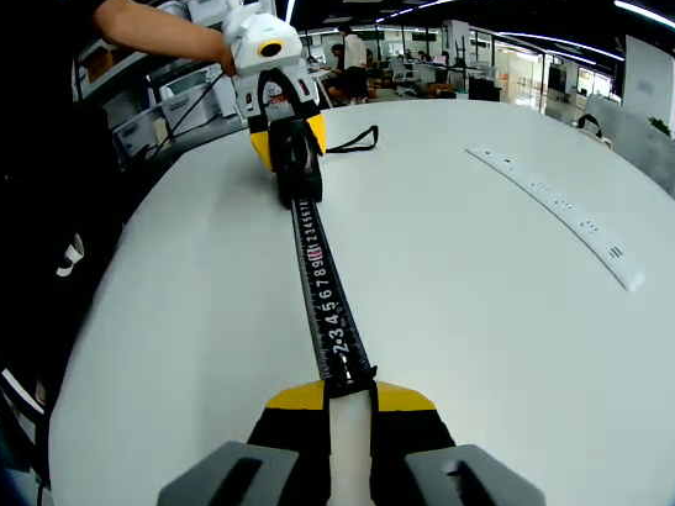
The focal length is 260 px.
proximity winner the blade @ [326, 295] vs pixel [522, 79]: The blade @ [326, 295]
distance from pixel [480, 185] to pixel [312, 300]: 23 centimetres
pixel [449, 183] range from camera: 26 centimetres
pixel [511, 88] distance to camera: 376 centimetres
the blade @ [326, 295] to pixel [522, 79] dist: 634 centimetres
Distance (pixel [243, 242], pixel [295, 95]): 18 centimetres
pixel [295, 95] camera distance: 26 centimetres
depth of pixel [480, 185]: 26 centimetres
